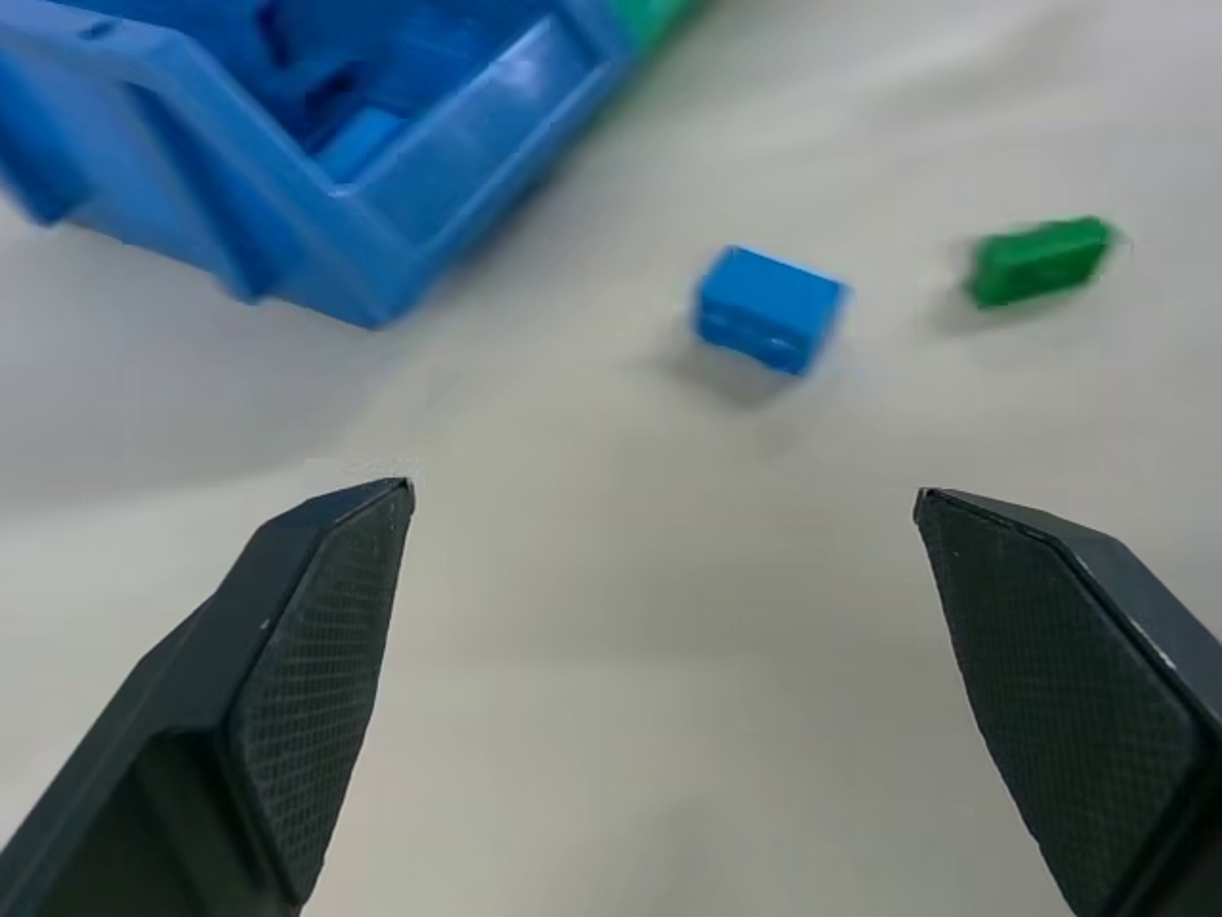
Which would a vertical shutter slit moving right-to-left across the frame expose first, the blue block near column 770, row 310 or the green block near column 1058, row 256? The green block.
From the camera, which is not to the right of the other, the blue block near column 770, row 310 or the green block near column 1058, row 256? The blue block.
